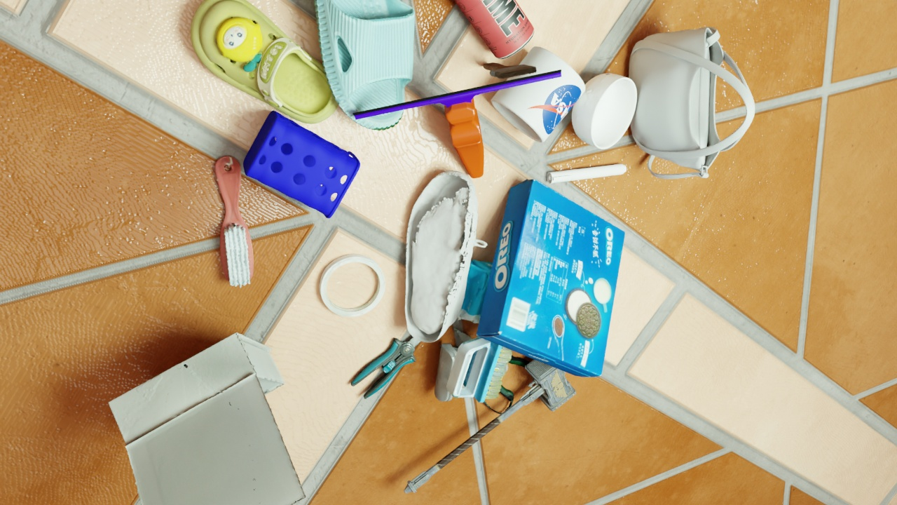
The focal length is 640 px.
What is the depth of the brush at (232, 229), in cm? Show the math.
Edge pixels: (227, 155), (240, 287)
True span parallel to the image plane ≈ 16.9 cm
Span in pixels = sqrt((240 - 227)^2 + (287 - 155)^2) = 133 px
Depth = focal length * true span / span in pixels = 640 * 16.9 / 133 = 81.3 cm
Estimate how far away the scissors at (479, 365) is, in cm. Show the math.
Edge pixels: (438, 362), (524, 362)
True span parallel to the image plane ≈ 14.0 cm
Span in pixels = 524 - 438 = 86 px
Depth = focal length * true span / span in pixels = 640 * 14.0 / 86 = 104.2 cm
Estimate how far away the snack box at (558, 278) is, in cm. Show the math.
Edge pixels: (571, 200), (532, 359)
True span parallel to the image plane ≈ 23.7 cm
Span in pixels = sqrt((571 - 532)^2 + (359 - 200)^2) = 164 px
Depth = focal length * true span / span in pixels = 640 * 23.7 / 164 = 92.5 cm
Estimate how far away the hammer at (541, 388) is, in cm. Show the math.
Edge pixels: (404, 491), (565, 376)
True span parallel to the image plane ≈ 32.1 cm
Span in pixels = sqrt((565 - 404)^2 + (491 - 376)^2) = 198 px
Depth = focal length * true span / span in pixels = 640 * 32.1 / 198 = 103.8 cm
